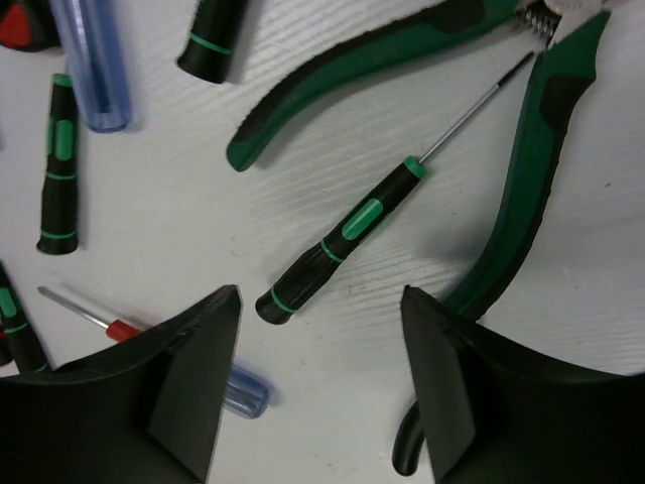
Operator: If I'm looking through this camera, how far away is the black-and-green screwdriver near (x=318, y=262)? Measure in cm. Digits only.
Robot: 16.7
